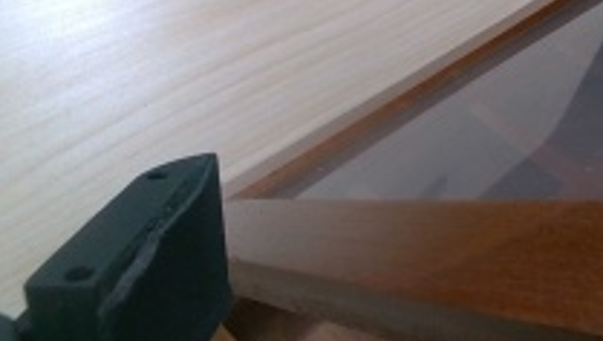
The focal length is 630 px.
Could you check which is nearer to the camera, the spot at pixel [62, 157] or the spot at pixel [21, 1]?
the spot at pixel [62, 157]
Estimate depth: the spot at pixel [30, 114]. No need to be exact.
roughly 29 cm
Looking at this photo, what's the depth of the spot at pixel [370, 131]? No need to be exact.
roughly 23 cm
